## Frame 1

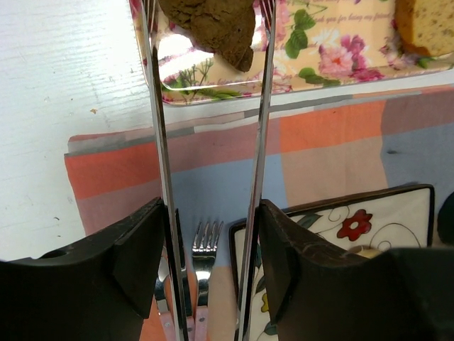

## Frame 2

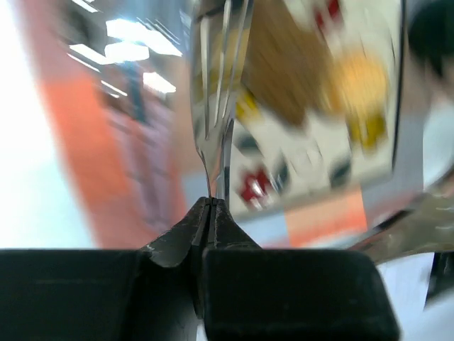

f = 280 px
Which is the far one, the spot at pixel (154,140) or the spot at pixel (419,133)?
The spot at pixel (419,133)
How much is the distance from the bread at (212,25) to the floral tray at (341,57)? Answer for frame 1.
0.123 m
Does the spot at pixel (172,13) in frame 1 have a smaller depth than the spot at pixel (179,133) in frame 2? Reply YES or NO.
YES
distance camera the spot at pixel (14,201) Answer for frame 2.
0.234 m
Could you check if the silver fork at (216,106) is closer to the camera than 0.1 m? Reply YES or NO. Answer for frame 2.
NO
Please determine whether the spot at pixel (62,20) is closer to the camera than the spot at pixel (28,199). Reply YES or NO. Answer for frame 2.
YES
